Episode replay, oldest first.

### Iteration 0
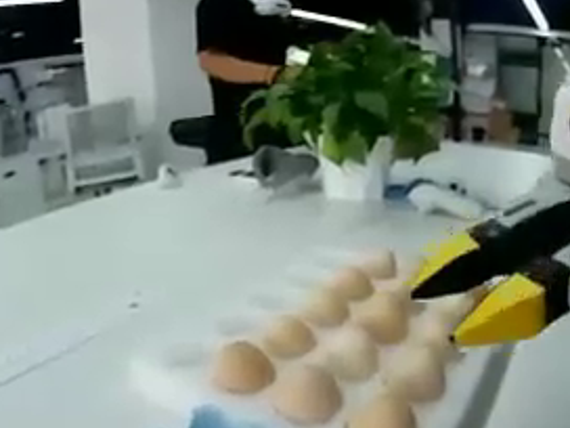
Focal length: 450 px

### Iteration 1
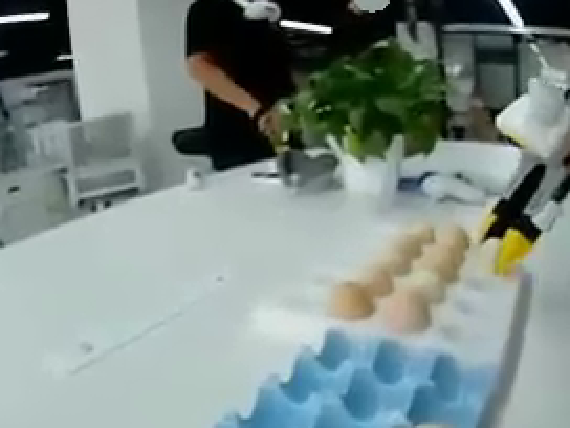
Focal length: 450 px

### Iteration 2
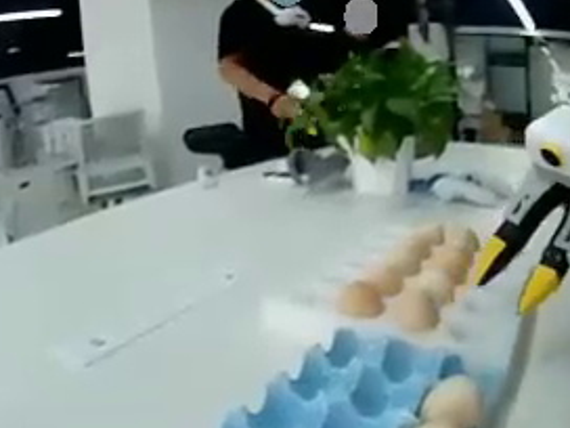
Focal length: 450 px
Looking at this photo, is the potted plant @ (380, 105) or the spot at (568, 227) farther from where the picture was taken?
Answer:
the potted plant @ (380, 105)
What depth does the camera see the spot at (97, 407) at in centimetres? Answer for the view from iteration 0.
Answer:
30.4 cm
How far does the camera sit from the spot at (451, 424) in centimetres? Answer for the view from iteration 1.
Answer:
24.8 cm
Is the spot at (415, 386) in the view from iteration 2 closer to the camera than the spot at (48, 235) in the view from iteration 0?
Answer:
yes
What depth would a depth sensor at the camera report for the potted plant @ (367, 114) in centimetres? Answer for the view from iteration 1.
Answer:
83.6 cm
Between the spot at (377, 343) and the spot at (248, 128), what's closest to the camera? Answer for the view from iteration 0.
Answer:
the spot at (377, 343)
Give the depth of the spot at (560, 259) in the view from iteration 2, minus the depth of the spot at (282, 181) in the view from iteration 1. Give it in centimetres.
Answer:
-77.2 cm
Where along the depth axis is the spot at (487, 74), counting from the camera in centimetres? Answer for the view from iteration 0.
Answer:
543.6 cm
